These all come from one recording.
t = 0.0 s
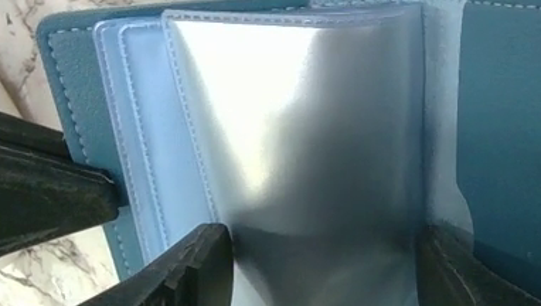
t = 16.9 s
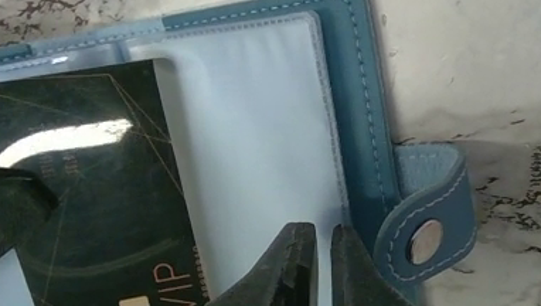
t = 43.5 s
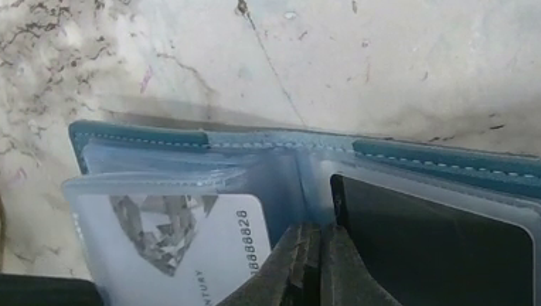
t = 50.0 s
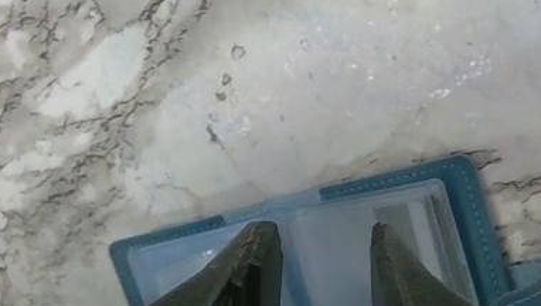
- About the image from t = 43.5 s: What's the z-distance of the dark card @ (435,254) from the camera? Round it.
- 13 centimetres
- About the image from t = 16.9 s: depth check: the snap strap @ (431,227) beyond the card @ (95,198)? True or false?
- false
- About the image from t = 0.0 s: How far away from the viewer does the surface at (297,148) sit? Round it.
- 13 centimetres
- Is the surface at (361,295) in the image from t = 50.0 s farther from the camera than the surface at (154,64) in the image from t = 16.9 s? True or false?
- true
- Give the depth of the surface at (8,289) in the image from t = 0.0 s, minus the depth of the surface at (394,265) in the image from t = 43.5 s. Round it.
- 20 centimetres
